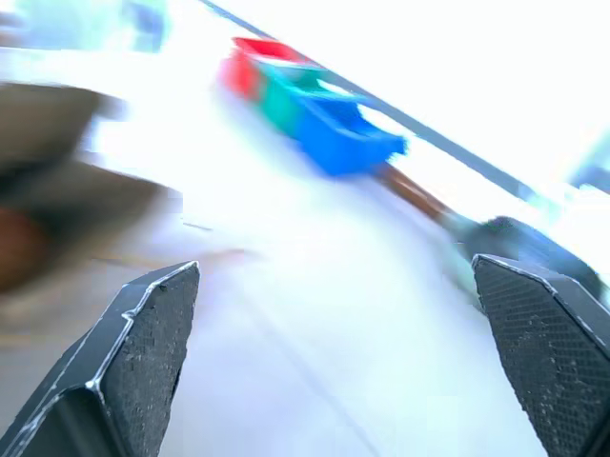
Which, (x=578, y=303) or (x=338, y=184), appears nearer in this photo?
(x=578, y=303)

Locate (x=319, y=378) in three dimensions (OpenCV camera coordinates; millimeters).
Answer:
(15, 115, 288)

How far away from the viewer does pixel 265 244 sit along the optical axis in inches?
15.60

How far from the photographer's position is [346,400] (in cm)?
27.9

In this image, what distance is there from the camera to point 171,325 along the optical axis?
8.4cm

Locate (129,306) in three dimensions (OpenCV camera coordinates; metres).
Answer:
(-0.032, 0.015, 0.070)

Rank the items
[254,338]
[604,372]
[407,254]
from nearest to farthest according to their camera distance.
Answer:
[604,372]
[254,338]
[407,254]

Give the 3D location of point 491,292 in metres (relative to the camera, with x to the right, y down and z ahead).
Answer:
(0.049, 0.017, 0.096)

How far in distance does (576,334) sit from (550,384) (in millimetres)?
13

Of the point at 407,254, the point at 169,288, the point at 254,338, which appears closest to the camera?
the point at 169,288

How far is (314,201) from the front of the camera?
49.7 cm

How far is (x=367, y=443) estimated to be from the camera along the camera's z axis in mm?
256

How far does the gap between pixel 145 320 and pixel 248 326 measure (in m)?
0.24

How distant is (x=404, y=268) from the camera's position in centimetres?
43.8

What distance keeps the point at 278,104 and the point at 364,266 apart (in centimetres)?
33.5

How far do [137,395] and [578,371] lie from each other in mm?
77

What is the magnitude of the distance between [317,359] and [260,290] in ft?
0.27

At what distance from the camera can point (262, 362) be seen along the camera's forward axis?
11.20 inches

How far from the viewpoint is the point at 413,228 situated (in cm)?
51.1

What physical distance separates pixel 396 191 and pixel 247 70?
34.9cm

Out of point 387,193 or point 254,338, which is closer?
point 254,338

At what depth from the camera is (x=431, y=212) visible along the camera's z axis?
55.0cm

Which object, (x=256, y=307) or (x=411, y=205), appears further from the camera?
(x=411, y=205)
